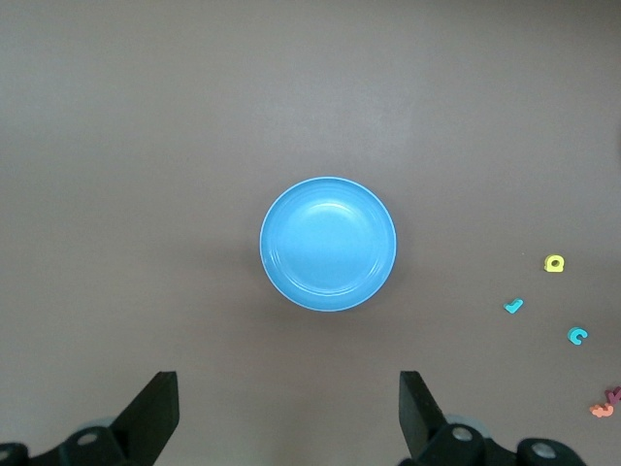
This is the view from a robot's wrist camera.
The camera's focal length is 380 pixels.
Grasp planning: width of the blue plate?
198 mm.
